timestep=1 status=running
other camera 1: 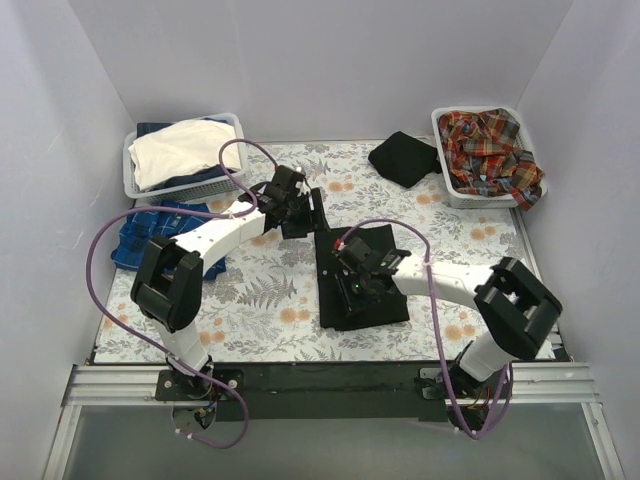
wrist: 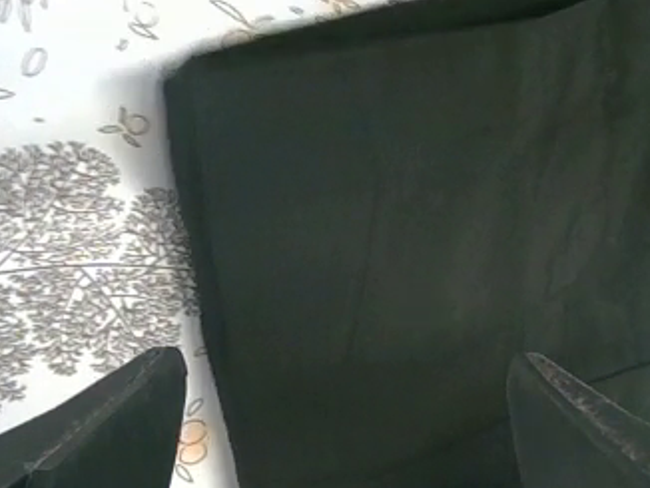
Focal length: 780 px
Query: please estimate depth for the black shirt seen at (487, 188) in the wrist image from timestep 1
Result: 258 millimeters
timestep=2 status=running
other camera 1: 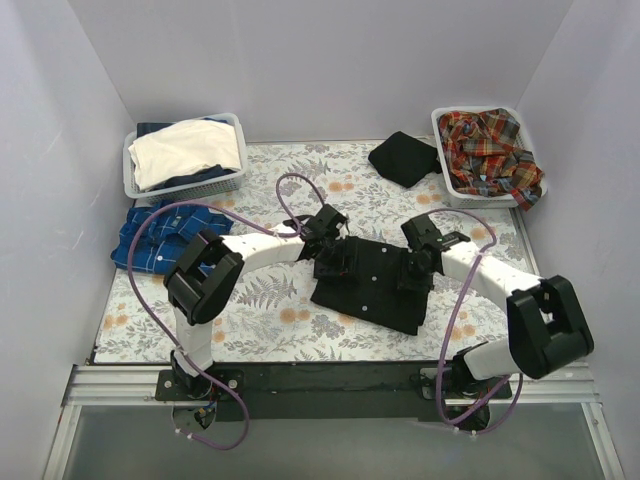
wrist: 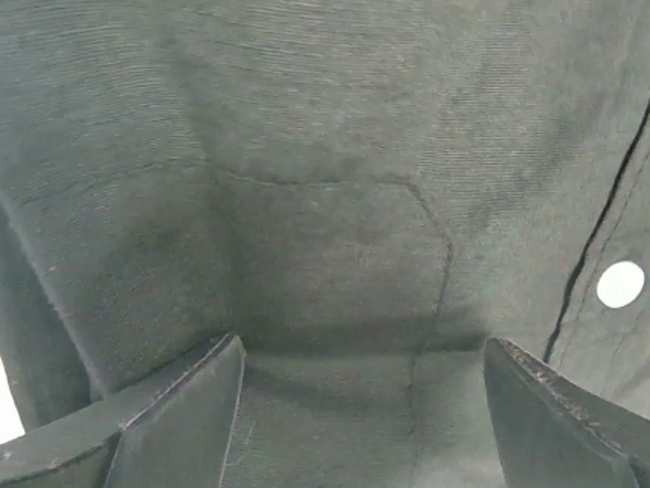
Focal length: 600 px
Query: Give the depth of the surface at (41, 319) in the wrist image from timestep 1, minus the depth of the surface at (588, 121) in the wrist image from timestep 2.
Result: 81 millimeters
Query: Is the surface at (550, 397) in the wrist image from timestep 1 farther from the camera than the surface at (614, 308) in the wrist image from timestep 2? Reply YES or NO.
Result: NO
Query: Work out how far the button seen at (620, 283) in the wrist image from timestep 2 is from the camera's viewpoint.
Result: 168 millimeters
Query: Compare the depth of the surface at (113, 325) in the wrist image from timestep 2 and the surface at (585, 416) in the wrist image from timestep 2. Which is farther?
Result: The surface at (113, 325) in the wrist image from timestep 2
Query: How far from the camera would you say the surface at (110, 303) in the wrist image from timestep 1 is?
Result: 223 millimeters
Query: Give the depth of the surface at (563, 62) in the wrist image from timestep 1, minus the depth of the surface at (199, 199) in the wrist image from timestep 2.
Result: 140 millimeters
